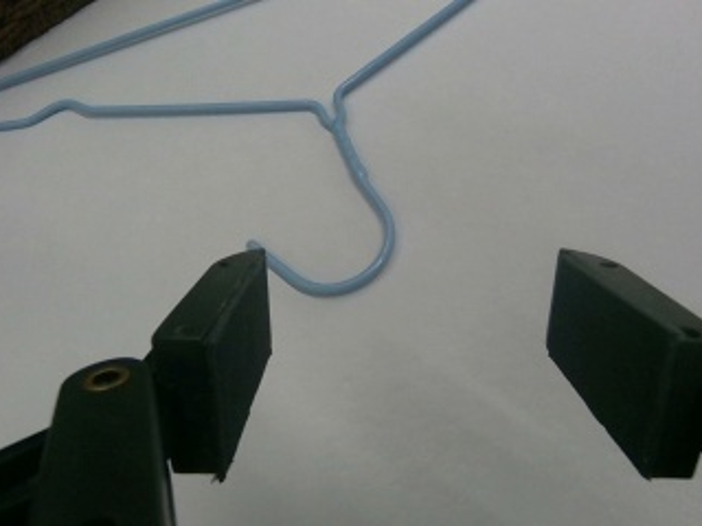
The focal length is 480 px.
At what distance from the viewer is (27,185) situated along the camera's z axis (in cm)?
24.0

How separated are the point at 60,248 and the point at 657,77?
27.6 cm

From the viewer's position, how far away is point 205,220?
8.32 inches

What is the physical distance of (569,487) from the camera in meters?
0.141

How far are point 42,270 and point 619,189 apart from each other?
246 mm

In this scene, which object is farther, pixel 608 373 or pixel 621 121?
pixel 621 121

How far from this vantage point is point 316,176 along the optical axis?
21.1cm

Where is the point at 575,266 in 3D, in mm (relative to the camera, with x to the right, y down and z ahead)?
(43, 1, 90)

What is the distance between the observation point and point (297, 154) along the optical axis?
219mm

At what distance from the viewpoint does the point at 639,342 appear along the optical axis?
0.073 meters

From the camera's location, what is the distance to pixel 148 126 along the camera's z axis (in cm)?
24.5

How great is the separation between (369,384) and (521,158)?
11.2 centimetres

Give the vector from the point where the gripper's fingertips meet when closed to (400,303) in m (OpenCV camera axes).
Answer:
(0.006, 0.009, 0.066)

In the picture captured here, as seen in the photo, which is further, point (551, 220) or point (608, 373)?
point (551, 220)

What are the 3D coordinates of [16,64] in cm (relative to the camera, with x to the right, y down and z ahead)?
(-19.7, -11.7, 28.5)

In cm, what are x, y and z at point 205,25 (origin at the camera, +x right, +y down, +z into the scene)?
(-8.3, -13.7, 27.5)

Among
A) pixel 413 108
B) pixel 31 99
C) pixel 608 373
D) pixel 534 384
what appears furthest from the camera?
pixel 31 99

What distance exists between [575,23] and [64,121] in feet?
0.874

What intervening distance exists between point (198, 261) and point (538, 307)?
13.6 centimetres

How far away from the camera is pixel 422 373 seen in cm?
16.5

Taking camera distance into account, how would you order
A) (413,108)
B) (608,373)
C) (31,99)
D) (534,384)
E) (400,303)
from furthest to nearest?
1. (31,99)
2. (413,108)
3. (400,303)
4. (534,384)
5. (608,373)

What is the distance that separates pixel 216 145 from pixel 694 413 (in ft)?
0.702

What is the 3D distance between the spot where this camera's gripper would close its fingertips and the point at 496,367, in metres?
0.069

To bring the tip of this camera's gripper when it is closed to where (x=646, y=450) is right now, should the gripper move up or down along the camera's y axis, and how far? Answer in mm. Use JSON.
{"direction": "down", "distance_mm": 23}

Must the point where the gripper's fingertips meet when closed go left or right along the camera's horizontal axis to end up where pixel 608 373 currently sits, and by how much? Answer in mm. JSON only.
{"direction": "right", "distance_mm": 32}

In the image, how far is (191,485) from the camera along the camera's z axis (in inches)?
6.36

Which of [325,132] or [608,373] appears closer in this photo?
[608,373]
